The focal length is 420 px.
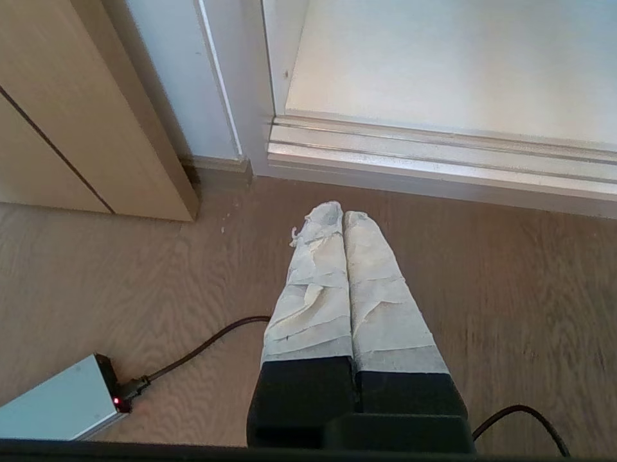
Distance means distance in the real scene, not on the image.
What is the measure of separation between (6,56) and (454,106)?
718 millimetres

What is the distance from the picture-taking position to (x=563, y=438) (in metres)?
0.634

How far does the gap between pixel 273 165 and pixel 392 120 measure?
0.799 ft

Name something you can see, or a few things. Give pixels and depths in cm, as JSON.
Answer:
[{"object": "floor", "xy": [47, 276], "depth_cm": 72.7}]

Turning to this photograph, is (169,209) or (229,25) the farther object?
(169,209)

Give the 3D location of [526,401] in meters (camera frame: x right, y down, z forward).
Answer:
(0.345, 0.270, 0.657)

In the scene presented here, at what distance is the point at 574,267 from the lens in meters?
0.755

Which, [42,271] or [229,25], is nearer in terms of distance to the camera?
[229,25]

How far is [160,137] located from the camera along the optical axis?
577mm

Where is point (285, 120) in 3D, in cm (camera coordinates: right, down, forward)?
(-4.4, -21.4, 80.5)

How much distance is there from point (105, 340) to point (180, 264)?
17.6cm

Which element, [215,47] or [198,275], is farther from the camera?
[198,275]

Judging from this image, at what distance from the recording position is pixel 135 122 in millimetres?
504

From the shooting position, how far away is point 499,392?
66.2 centimetres

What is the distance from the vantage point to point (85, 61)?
0.424 m

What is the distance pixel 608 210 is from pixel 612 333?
0.756ft

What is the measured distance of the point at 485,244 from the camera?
0.774 m

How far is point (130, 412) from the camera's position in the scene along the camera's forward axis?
626 millimetres
